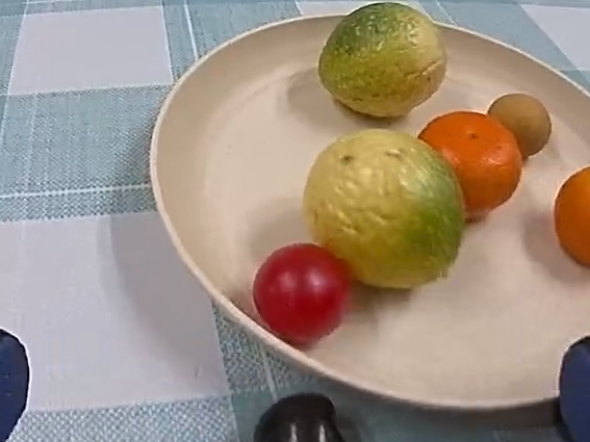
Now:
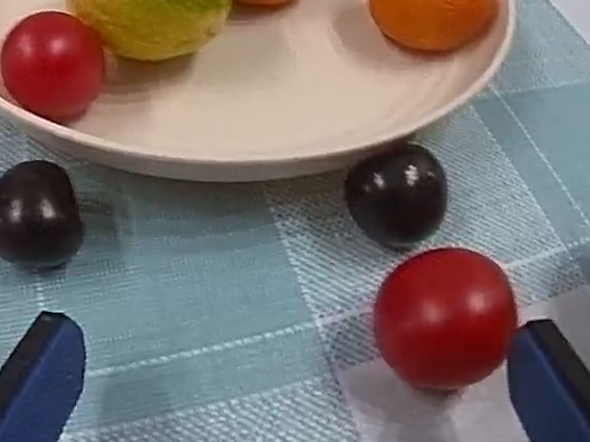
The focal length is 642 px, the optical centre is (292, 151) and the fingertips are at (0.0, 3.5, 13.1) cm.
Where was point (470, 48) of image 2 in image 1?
out of view
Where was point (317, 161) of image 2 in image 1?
[541, 397]
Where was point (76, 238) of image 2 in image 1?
out of view
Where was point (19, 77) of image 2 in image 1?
[281, 311]
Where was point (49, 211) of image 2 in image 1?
out of view
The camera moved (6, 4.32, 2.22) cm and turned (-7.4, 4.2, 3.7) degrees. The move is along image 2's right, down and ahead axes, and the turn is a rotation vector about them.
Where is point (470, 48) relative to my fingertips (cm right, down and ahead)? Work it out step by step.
Same point in image 1: out of view, so can't triangulate
Estimated depth ≈ 21.9 cm
Right of the camera ≈ 6.3 cm
Down from the camera ≈ -3.7 cm
Offset = (right, down, depth) − fingertips = (6.3, -3.7, 21.9) − (0.0, 3.5, 13.1) = (6.3, -7.2, 8.8) cm
Between the fingers? no
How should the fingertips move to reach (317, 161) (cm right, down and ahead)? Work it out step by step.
Same point in image 1: (541, 397)
Lens distortion: too large to triangulate
Estimated depth ≈ 15.8 cm
Right of the camera = (x − centre x) × depth / focal length = (317 − 292) × 15.8 / 642 = 0.6 cm
Down from the camera = (y − centre y) × depth / focal length = (161 − 151) × 15.8 / 642 = 0.2 cm
Offset = (right, down, depth) − fingertips = (0.6, 0.2, 15.8) − (0.0, 3.5, 13.1) = (0.6, -3.3, 2.7) cm
Between the fingers? no
